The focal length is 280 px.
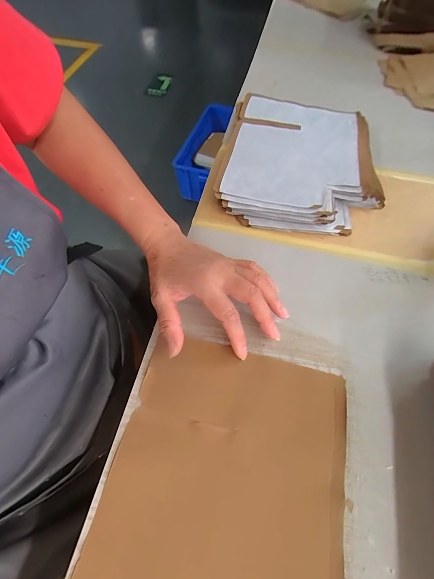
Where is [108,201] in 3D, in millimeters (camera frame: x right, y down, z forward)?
(-121, -98, 318)

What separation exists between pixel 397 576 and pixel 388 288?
258 mm

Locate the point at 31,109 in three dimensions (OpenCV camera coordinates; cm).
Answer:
(-16.2, -15.7, 24.9)

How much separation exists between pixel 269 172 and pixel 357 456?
0.339m

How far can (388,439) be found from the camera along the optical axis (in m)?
0.261

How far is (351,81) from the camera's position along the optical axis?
584 mm

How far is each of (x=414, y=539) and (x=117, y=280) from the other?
1.415 feet

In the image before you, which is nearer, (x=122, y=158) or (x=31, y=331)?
(x=31, y=331)

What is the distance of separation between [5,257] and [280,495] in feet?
0.913

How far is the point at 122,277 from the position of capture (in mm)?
441

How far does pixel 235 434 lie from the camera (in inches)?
10.01

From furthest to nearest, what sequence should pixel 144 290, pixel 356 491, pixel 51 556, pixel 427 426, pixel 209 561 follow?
pixel 144 290, pixel 51 556, pixel 427 426, pixel 356 491, pixel 209 561

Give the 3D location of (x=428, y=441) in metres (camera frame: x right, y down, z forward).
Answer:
(0.194, 0.140, 0.261)

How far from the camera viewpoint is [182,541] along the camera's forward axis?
0.224m

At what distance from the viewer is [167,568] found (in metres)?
0.216

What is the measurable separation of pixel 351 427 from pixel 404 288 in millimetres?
175

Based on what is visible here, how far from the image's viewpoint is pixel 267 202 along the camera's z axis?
363mm

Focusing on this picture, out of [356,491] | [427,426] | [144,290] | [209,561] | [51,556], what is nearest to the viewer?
[209,561]

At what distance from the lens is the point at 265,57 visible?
0.832 m

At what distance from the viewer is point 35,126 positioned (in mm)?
261

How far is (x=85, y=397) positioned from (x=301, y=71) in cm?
84.4

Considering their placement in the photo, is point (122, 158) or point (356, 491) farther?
point (122, 158)

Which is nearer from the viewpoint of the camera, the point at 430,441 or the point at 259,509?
the point at 259,509
